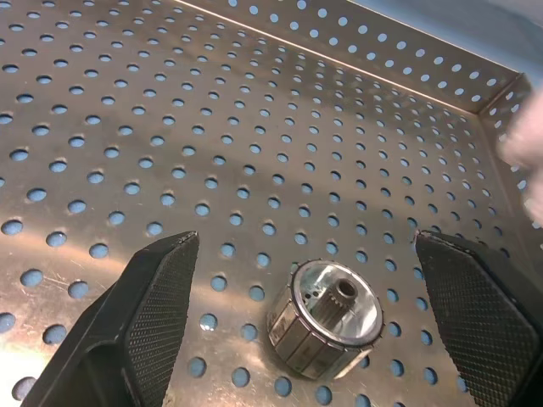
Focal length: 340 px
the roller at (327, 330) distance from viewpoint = 12.1 cm
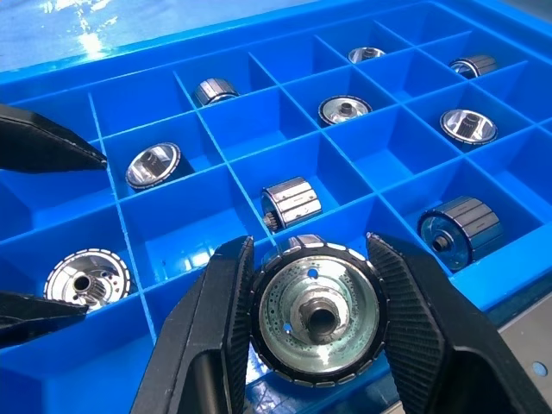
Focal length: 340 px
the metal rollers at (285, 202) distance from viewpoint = 16.7 cm
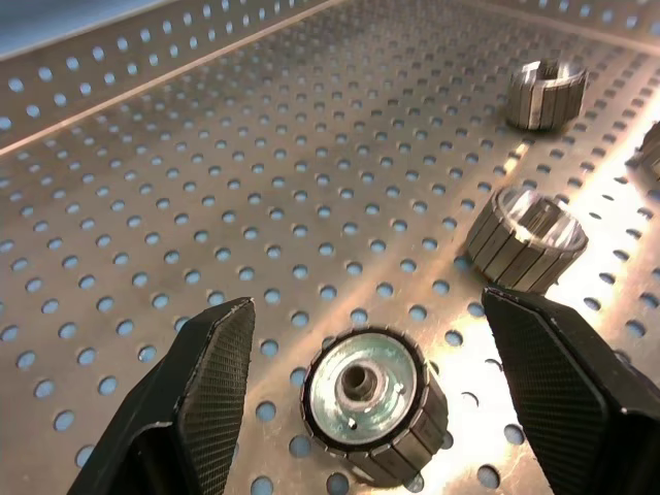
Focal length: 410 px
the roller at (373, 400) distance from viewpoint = 11.7 cm
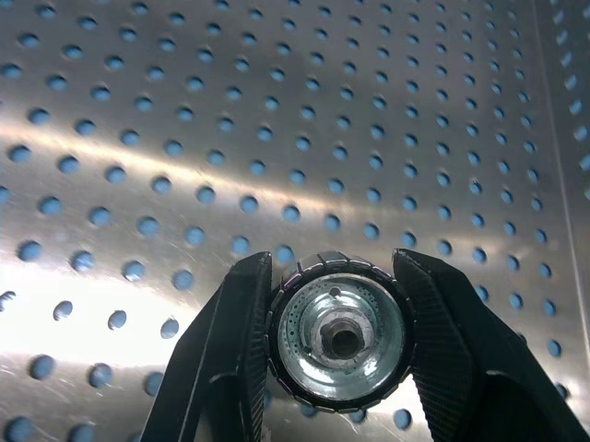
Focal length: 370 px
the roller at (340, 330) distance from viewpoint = 8.1 cm
